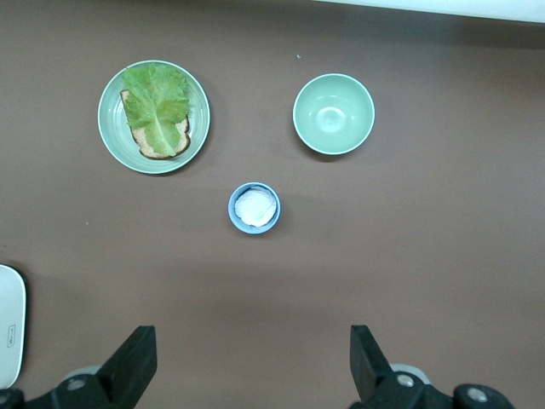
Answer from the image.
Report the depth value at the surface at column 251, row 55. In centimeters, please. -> 60.0
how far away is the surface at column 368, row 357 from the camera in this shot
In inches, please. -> 4.7
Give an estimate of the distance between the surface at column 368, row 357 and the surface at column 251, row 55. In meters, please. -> 0.589
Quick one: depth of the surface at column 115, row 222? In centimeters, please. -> 61.2
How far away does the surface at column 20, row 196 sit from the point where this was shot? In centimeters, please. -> 61.3
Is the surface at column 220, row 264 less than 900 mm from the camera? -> yes
